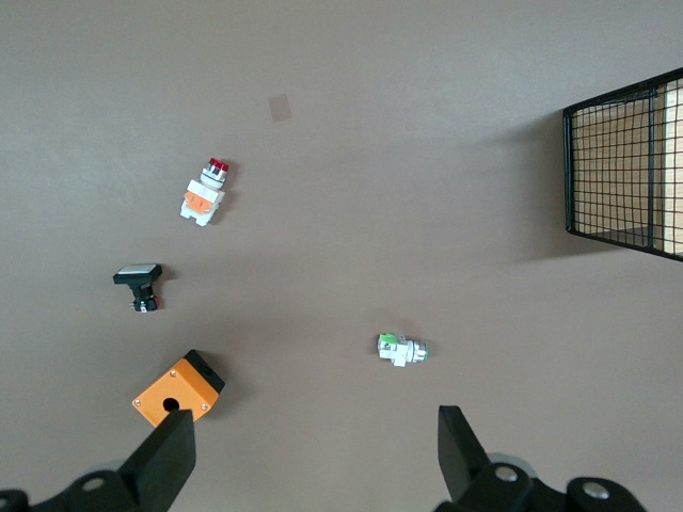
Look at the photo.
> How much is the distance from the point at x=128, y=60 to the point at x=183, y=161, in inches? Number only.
5
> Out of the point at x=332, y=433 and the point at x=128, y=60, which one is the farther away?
point at x=332, y=433
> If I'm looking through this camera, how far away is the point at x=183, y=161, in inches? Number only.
21
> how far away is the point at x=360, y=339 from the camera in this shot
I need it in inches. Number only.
22
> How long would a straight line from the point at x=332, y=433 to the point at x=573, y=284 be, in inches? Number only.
15
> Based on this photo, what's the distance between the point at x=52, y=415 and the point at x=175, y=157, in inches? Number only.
17
